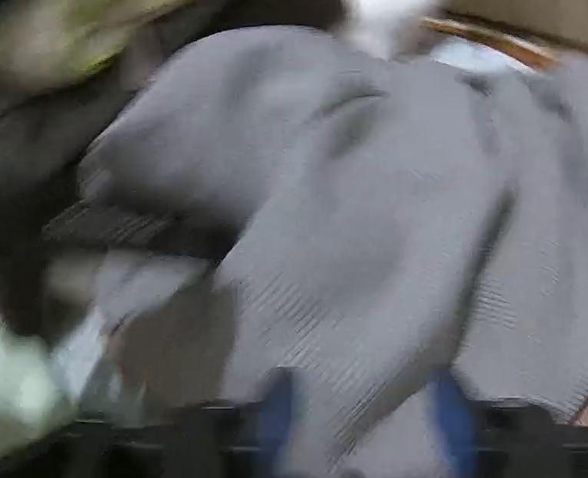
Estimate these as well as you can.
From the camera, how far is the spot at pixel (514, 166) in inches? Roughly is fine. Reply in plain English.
The image puts the spot at pixel (514, 166) at a depth of 10 in.
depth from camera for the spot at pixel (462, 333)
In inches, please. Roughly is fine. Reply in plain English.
The spot at pixel (462, 333) is at a depth of 9 in.
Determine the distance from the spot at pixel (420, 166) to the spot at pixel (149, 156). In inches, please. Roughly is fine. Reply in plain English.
The spot at pixel (149, 156) lies at a distance from the spot at pixel (420, 166) of about 5 in.
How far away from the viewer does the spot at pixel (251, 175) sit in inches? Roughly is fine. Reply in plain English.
The spot at pixel (251, 175) has a depth from the camera of 9 in.
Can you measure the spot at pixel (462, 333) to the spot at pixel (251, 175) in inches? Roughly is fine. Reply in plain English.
A straight line from the spot at pixel (462, 333) to the spot at pixel (251, 175) would be 4 in long.
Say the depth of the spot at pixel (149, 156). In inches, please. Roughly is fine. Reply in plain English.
In this image, the depth of the spot at pixel (149, 156) is roughly 9 in.
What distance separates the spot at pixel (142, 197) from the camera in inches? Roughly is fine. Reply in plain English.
Measured from the camera, the spot at pixel (142, 197) is 9 in away.
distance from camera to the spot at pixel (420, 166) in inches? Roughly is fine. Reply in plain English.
The spot at pixel (420, 166) lies at roughly 10 in from the camera.
